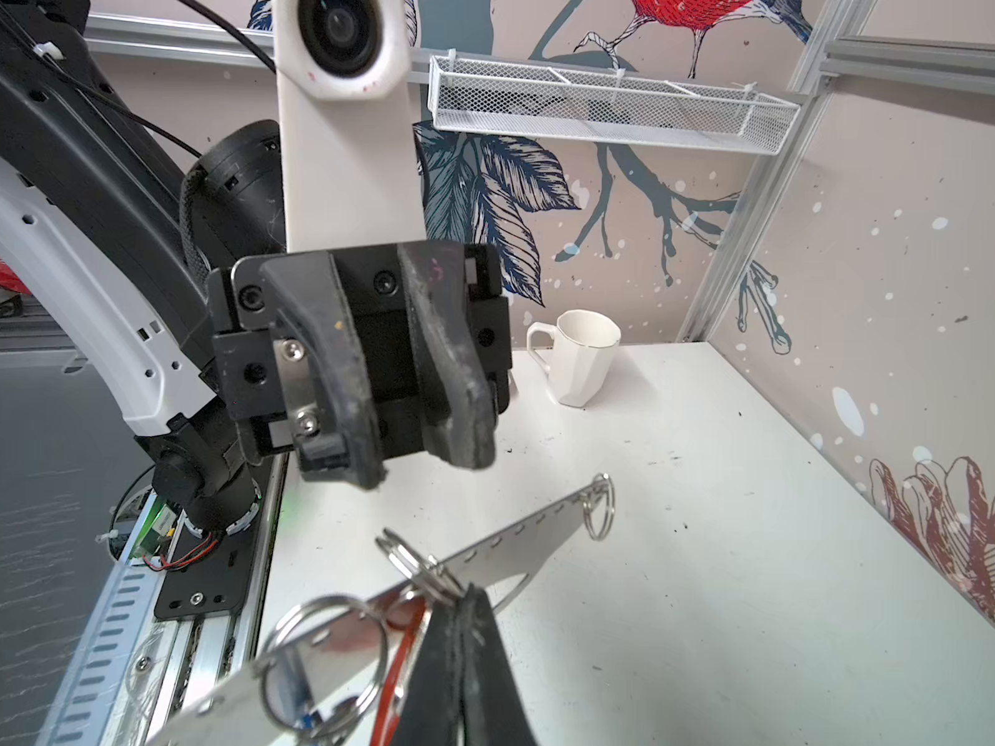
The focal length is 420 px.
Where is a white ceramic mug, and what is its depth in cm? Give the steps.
Pixel: (582, 357)
Endpoints: (550, 397), (583, 310)
Apparent size = √((583 − 550)² + (397 − 310)²) = 93 px
Physical size ≈ 12.4 cm
Depth = focal length × physical size / apparent size = 420 × 12.4 / 93 = 56.0 cm
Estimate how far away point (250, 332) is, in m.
0.134
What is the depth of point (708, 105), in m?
0.548
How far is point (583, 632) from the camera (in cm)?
38.5
